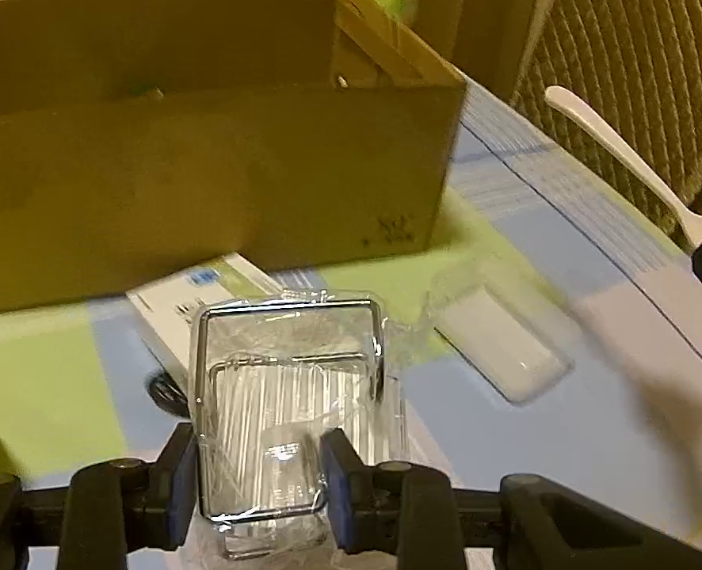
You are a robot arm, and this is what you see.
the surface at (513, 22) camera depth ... 38.0 in
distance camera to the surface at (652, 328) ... 14.9 in
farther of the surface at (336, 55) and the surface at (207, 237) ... the surface at (336, 55)
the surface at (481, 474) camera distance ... 11.0 in
